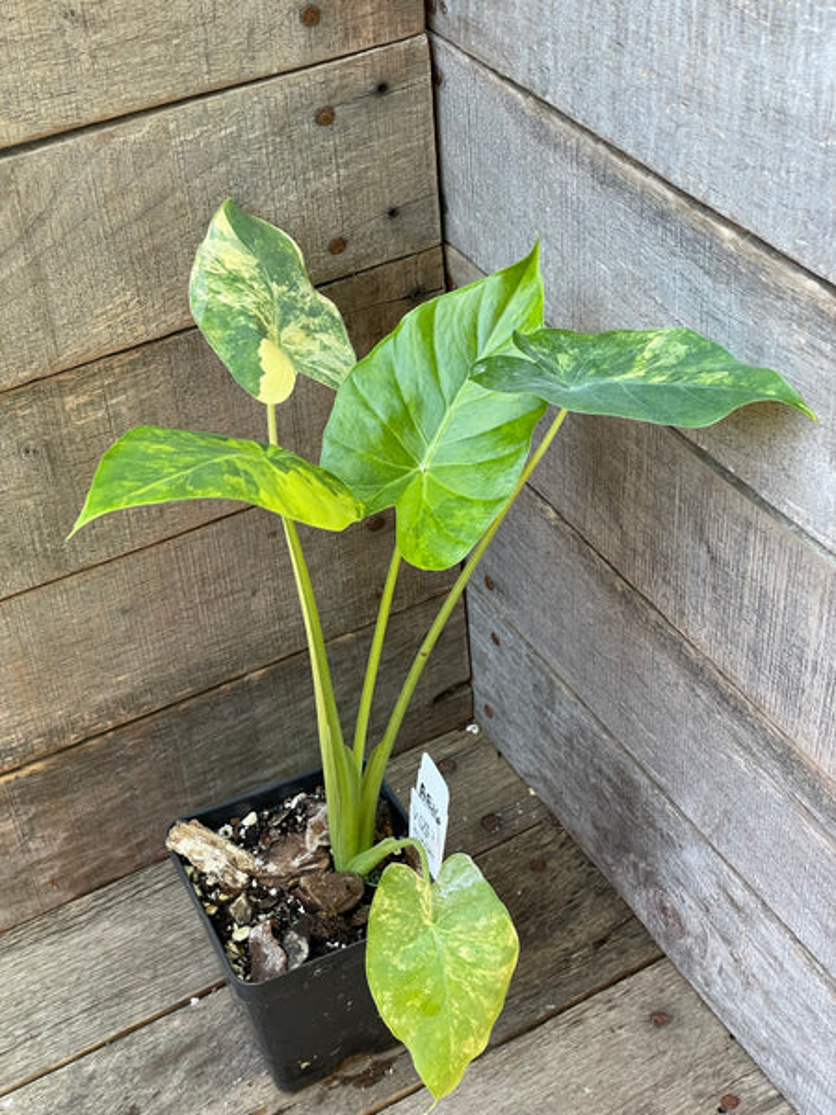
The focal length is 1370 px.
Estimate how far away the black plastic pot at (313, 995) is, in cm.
123.1
